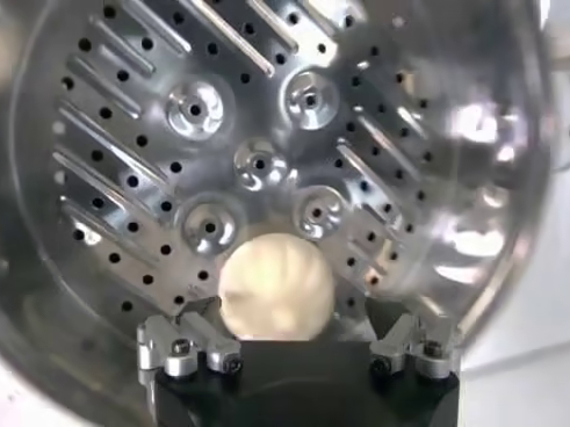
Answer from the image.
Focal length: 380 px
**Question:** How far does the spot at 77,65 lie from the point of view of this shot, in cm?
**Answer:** 22.6

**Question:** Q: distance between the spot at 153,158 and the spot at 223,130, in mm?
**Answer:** 50

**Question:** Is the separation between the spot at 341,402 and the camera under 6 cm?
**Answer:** no

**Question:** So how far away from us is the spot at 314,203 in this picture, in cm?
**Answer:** 28.4

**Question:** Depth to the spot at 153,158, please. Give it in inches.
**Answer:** 9.8

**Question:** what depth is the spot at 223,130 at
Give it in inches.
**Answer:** 10.2

